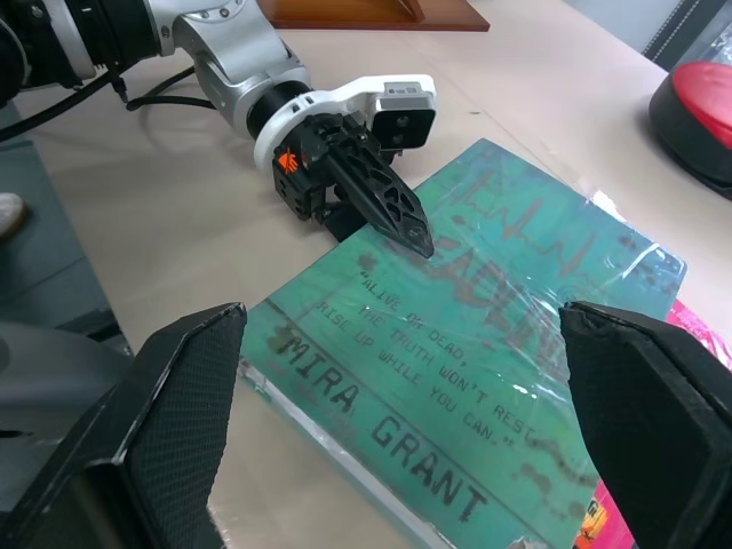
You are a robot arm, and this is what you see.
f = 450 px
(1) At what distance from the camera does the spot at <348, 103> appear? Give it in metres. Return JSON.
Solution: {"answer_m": 0.268}
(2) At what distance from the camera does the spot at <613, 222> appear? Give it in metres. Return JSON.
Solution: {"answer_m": 0.276}
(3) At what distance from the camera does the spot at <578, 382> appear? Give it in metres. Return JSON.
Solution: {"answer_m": 0.092}
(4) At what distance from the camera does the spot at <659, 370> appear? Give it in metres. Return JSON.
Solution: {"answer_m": 0.067}
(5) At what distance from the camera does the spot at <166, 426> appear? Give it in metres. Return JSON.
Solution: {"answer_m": 0.065}
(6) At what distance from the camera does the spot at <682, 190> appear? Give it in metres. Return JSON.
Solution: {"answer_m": 0.448}
